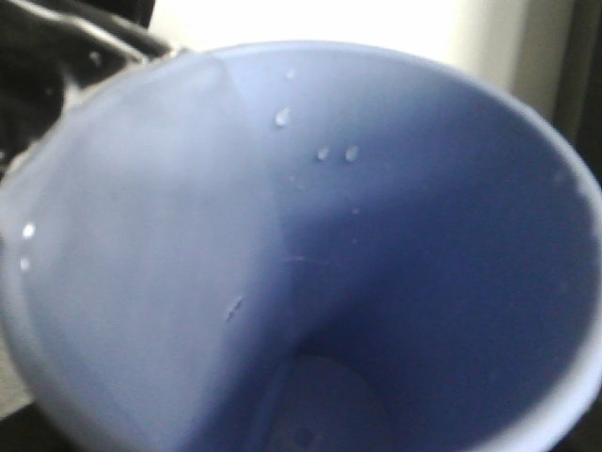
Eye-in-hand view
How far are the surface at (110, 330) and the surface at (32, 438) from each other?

about 2.3 centimetres

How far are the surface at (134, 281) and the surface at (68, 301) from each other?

about 1.5 centimetres

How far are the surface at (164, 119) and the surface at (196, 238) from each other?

about 2.7 centimetres

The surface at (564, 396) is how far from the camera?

about 6.4 centimetres

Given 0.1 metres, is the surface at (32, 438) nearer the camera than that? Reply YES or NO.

YES

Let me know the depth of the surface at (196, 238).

about 10.4 centimetres

